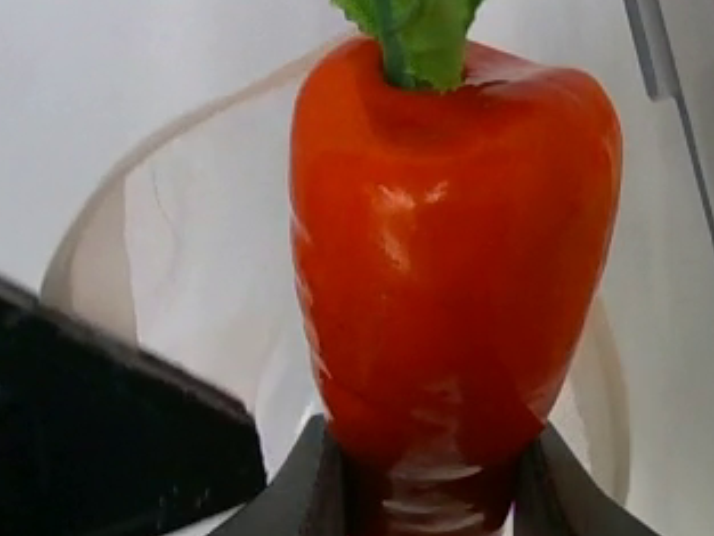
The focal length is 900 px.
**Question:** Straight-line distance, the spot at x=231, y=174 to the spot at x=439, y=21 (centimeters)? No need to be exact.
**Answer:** about 26 cm

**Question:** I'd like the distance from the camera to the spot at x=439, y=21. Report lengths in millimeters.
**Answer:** about 95 mm

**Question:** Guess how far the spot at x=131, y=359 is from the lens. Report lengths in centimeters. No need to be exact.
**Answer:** about 12 cm

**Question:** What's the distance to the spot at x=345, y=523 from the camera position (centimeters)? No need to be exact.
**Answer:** about 10 cm

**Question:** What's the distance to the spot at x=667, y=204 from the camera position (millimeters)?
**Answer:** about 276 mm

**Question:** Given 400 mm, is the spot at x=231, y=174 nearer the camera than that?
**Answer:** yes

